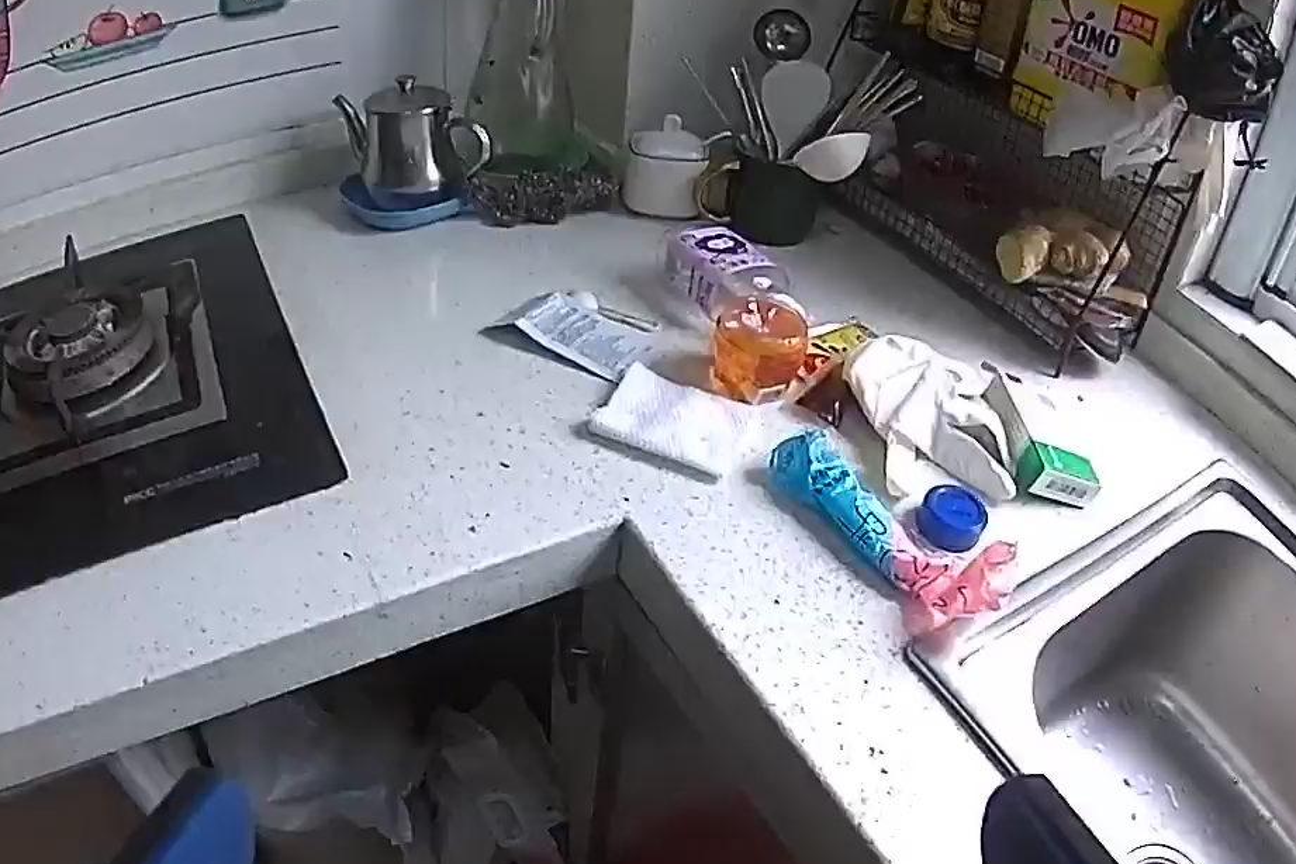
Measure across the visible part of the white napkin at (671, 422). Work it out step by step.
Real span: about 9.2 cm
Opposite edges: (608, 398), (745, 450)
Span in the image = sqrt((745 - 608)^2 + (450 - 398)^2) = 147 px
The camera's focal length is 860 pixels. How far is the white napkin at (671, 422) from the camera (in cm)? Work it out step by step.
Depth = focal length * real span / span in the image = 860 * 9.2 / 147 = 53.8 cm
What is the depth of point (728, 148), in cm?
72.8
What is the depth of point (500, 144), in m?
0.738
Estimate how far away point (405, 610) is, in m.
0.438
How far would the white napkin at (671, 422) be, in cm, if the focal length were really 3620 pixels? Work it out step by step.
Depth = focal length * real span / span in the image = 3620 * 9.2 / 147 = 226.6 cm
